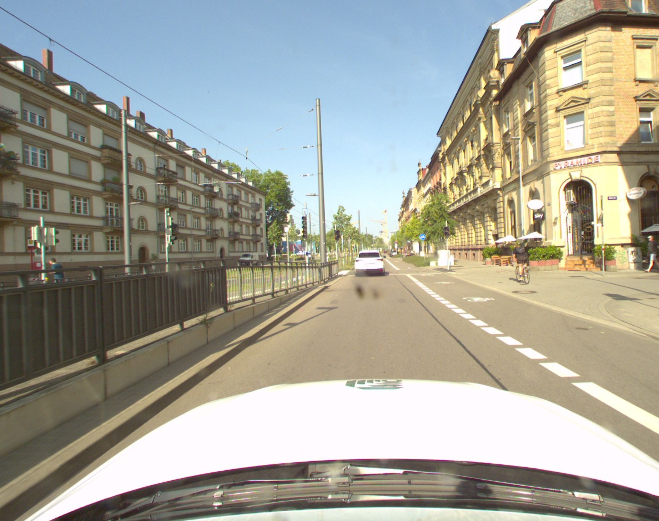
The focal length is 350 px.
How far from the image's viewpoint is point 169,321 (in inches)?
194

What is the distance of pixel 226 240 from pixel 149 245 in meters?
19.4

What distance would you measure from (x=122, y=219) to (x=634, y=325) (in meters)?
39.7

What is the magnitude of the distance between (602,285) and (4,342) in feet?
47.8

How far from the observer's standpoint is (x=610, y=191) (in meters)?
16.4

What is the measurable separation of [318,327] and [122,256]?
36043mm

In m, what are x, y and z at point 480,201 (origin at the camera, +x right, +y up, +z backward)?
(14.90, 5.74, -32.21)

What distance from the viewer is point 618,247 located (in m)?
16.5

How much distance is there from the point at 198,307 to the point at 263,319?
192cm

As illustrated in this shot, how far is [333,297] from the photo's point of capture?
11.2 meters

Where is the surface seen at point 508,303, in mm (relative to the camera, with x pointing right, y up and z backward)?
(4851, -1151, -8882)

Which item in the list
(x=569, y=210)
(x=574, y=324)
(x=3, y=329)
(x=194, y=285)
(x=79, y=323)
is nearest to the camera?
(x=3, y=329)

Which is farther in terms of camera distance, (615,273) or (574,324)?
(615,273)

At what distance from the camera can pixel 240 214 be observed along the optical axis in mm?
66504

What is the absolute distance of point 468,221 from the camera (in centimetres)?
3699

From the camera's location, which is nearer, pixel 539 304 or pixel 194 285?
pixel 194 285

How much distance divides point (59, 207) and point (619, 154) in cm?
3929

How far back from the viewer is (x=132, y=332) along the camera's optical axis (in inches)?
168

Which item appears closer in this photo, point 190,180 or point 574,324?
point 574,324

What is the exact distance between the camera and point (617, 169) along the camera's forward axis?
16420mm

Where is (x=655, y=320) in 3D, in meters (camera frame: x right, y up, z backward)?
(6.31, -1.14, -6.05)

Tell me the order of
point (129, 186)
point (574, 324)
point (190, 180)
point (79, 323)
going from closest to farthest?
point (79, 323)
point (574, 324)
point (129, 186)
point (190, 180)

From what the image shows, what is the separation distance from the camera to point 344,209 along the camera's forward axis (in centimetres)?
3549
